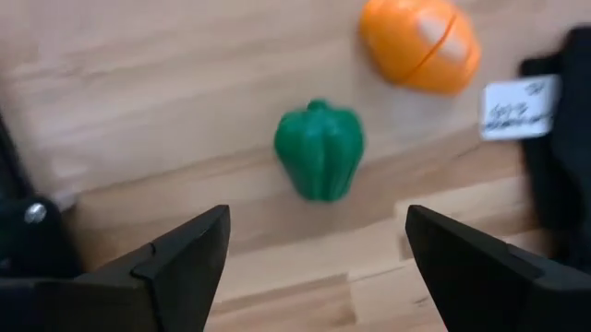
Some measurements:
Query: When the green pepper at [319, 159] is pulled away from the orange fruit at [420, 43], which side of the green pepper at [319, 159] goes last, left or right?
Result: right
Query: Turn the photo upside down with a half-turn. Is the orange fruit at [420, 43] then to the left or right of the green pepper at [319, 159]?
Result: left
